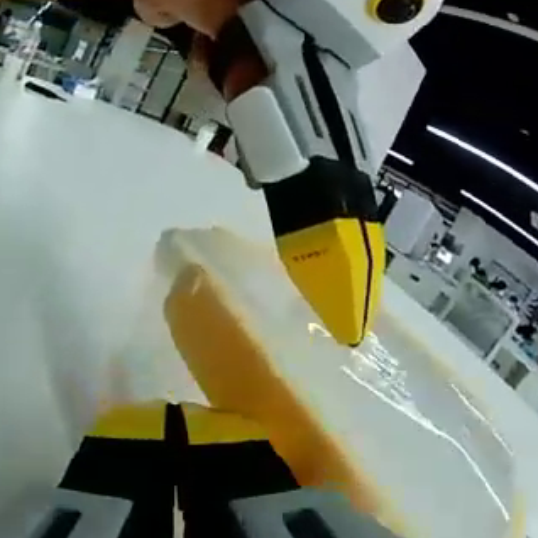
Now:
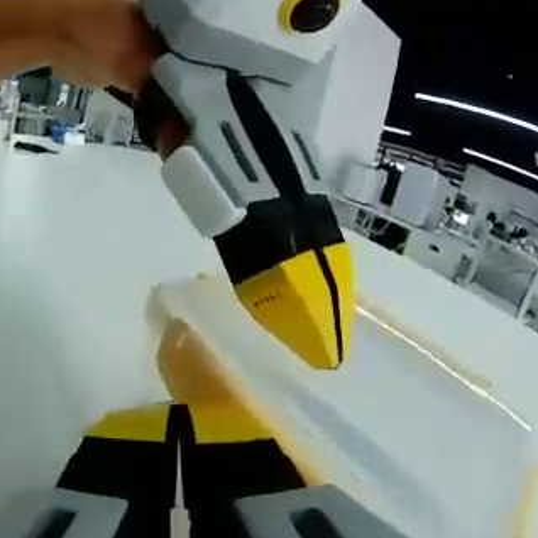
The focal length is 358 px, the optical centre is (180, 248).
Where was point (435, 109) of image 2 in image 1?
[443, 145]
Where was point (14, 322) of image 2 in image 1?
[8, 247]
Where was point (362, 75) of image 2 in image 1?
[380, 95]
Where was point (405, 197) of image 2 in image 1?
[397, 222]
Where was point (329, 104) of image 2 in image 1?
hidden
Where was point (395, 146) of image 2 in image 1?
[395, 172]
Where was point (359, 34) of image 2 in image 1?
[386, 55]
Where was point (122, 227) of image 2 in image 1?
[127, 181]
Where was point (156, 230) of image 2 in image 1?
[160, 192]
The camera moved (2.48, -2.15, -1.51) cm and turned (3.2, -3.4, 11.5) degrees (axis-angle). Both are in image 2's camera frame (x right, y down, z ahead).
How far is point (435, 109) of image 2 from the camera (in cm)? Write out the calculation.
Match in image 1: (443, 145)
Lens distortion: too large to triangulate
Estimated depth: about 407.8 cm
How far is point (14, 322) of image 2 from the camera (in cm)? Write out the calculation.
Match in image 1: (8, 247)
Lens distortion: too large to triangulate
Estimated depth: about 24.3 cm
